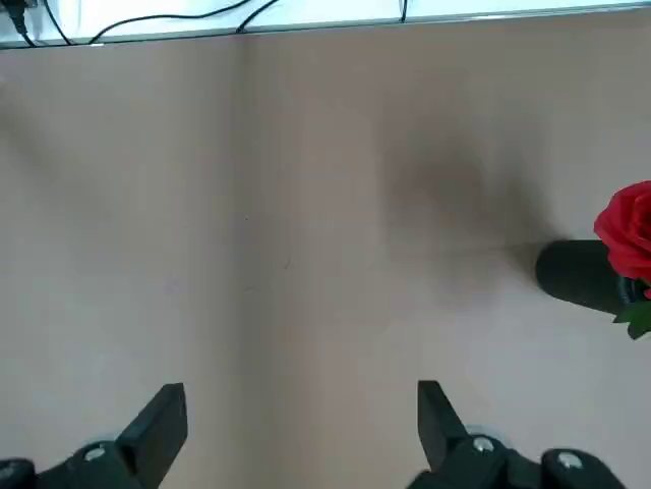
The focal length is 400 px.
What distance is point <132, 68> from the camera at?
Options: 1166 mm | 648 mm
648 mm
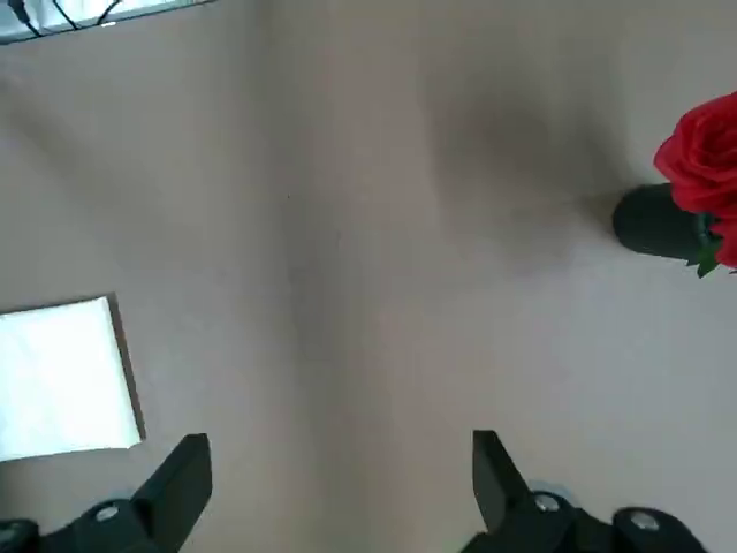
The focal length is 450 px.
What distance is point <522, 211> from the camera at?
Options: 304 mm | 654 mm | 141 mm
654 mm
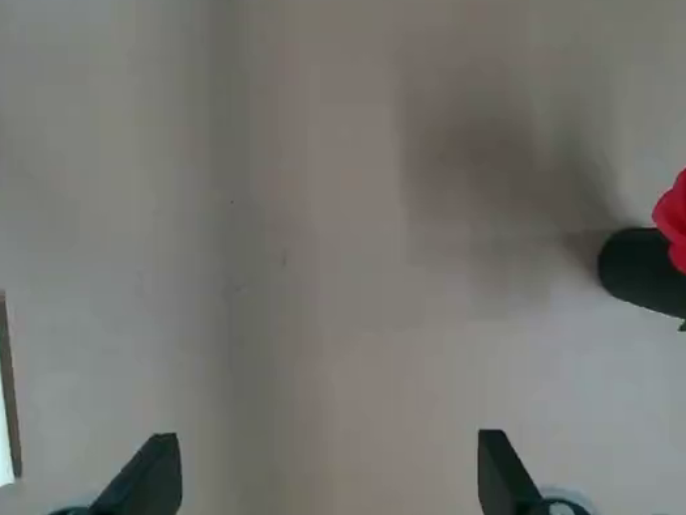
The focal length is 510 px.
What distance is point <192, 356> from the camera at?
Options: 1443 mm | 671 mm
671 mm
